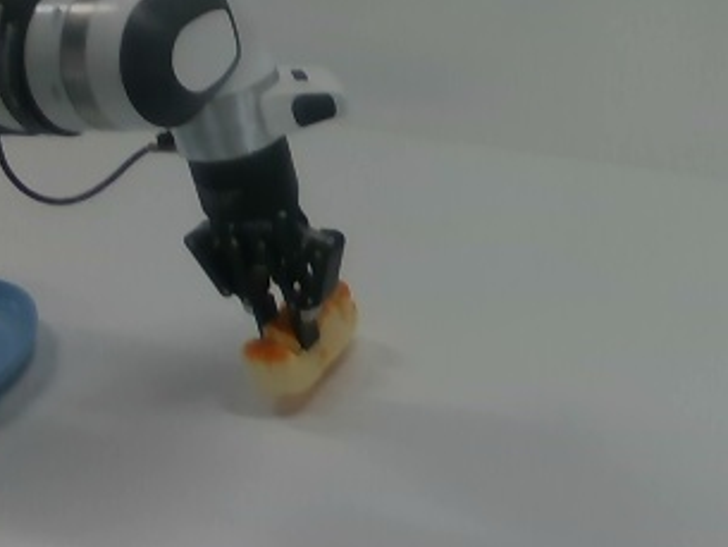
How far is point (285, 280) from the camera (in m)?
1.100
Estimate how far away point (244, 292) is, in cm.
113.4
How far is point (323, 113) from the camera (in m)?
1.055
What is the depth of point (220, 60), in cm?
95.9
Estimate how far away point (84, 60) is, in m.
0.910
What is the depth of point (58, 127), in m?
0.960
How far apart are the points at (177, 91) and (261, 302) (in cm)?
26.4
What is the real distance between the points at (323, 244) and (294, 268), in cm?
4.9
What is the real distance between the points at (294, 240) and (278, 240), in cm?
1.4
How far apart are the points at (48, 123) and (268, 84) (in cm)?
15.9
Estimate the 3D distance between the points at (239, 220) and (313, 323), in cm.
11.4
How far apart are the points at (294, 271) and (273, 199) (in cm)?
7.1
